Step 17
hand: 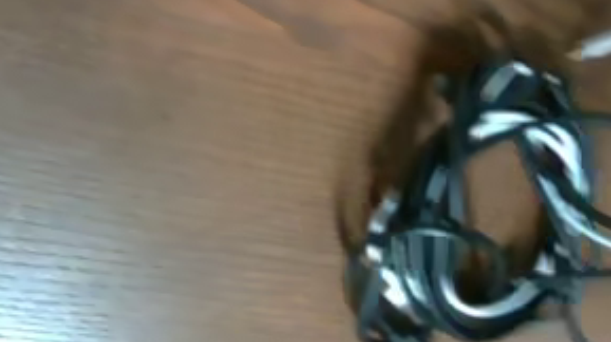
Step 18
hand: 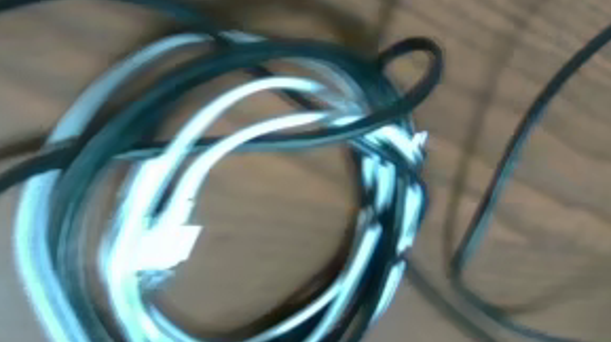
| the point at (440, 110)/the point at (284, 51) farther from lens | The point at (440, 110) |
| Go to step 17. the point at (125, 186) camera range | 23.0 cm |
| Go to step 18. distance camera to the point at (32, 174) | 17.1 cm |
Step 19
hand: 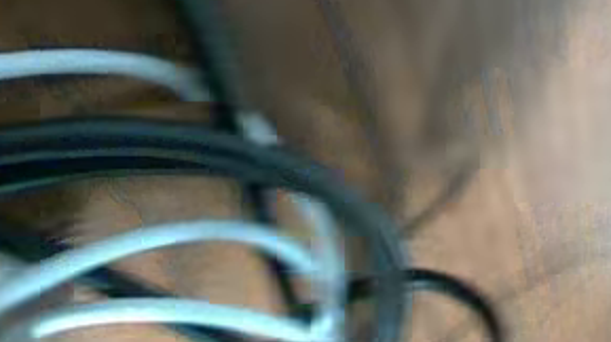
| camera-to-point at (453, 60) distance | 13.1 cm |
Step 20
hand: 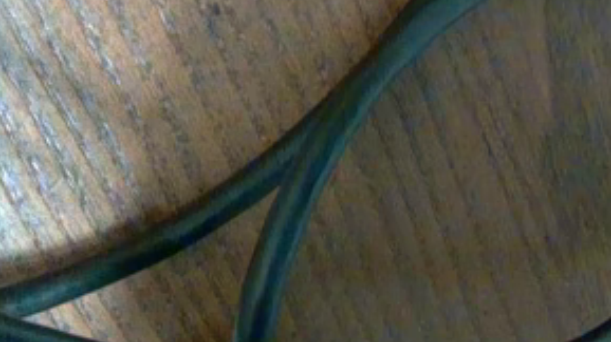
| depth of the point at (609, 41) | 10.1 cm |
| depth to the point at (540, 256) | 10.8 cm |
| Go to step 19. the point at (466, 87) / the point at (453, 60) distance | 0.9 cm |
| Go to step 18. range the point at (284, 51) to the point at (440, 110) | 7.8 cm |
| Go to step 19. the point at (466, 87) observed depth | 13.8 cm |
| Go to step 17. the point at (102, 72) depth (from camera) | 21.5 cm |
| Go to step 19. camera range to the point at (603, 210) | 20.8 cm |
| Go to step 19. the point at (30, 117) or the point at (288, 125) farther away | The point at (288, 125) |
